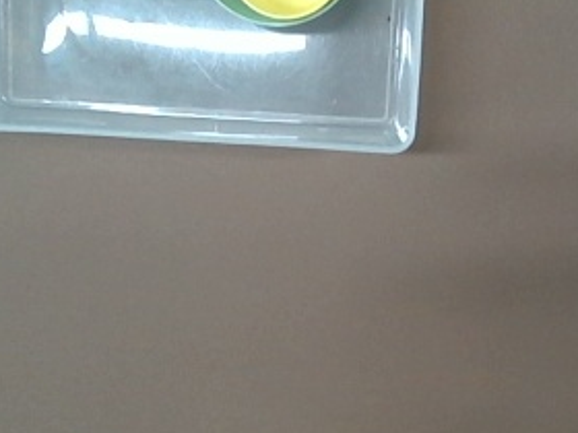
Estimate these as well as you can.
camera range to point (162, 190) - 637 mm
distance camera to point (314, 225) - 630 mm
camera range to point (448, 31) - 595 mm
point (345, 17) camera depth - 602 mm
point (174, 403) z distance from camera - 665 mm
point (384, 93) camera distance - 608 mm
3D dist point (345, 17) to point (384, 93) - 64 mm
